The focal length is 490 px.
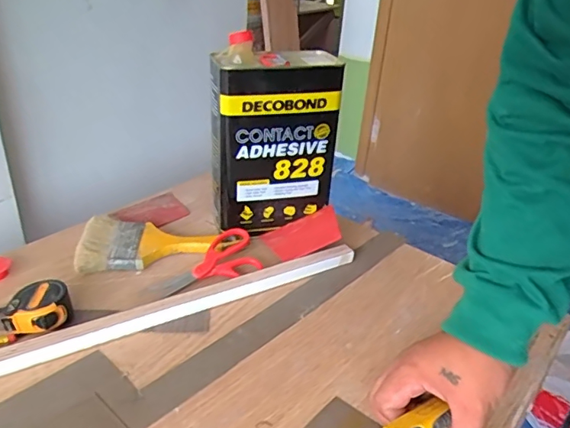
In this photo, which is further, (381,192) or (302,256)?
(381,192)

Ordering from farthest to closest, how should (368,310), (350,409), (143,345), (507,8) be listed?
(507,8) > (368,310) > (143,345) > (350,409)

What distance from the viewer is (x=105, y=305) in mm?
579

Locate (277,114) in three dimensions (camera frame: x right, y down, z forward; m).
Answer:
(-0.010, -0.127, 0.631)

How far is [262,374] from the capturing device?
50.4 cm

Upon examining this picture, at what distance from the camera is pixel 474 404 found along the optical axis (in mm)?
397

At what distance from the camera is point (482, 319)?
0.41m

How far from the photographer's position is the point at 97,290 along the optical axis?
23.81 inches

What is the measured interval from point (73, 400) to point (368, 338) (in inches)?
12.31

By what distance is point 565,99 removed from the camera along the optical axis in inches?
14.24

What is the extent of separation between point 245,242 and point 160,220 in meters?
0.16

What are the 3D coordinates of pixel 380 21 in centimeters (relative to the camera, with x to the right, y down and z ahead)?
(37.4, -75.9, 196.3)

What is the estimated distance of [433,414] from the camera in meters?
0.41

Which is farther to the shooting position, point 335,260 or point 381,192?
point 381,192

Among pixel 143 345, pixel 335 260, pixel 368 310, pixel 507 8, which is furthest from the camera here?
pixel 507 8

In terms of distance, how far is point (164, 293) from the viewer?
59.0 cm

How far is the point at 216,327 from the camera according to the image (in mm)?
558

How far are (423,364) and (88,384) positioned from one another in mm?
314

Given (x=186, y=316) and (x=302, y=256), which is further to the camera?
(x=302, y=256)

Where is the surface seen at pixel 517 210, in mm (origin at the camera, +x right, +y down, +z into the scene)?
(183, -3, 398)

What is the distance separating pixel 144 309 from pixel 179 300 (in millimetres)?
40

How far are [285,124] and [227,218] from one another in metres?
0.16

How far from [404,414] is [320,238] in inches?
11.35
